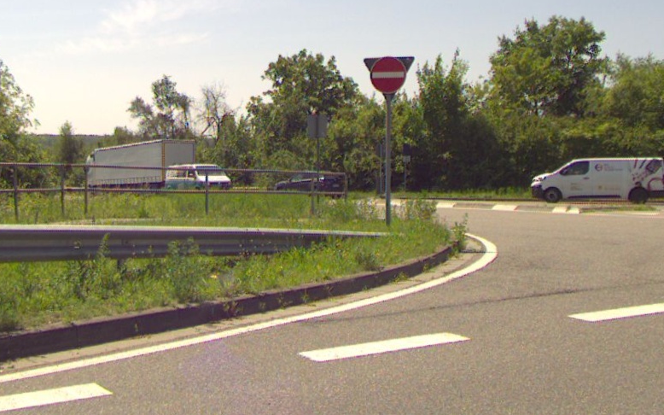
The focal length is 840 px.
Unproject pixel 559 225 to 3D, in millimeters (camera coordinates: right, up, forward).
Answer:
(4320, -291, 17497)

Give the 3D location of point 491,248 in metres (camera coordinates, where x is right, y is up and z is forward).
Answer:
(2.18, -0.54, 12.54)

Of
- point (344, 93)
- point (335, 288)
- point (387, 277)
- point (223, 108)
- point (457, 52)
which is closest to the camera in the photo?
point (335, 288)

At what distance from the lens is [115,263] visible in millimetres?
7606

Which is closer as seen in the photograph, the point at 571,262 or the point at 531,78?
the point at 571,262

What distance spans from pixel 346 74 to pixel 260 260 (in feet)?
173

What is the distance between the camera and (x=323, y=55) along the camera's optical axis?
6183 cm

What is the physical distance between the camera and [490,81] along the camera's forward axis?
50.6 metres

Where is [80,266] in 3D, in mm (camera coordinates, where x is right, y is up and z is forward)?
(-2210, -514, 7200)

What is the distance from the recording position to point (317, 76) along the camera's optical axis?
6267 cm

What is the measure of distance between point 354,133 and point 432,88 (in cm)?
566

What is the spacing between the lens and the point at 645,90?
4564 cm

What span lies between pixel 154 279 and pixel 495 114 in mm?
41658

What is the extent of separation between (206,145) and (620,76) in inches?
1132

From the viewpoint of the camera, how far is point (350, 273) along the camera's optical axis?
9083 millimetres

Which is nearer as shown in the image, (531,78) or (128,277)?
(128,277)

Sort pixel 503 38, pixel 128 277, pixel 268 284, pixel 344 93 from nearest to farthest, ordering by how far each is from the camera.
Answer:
1. pixel 128 277
2. pixel 268 284
3. pixel 503 38
4. pixel 344 93

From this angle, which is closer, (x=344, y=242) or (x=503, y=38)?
(x=344, y=242)

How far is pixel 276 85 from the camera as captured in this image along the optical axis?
59.5 meters

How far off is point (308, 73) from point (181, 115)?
20206 mm

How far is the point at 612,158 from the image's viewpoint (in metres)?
37.7

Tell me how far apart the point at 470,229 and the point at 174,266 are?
9477 millimetres

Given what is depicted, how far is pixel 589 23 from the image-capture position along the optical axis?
2108 inches
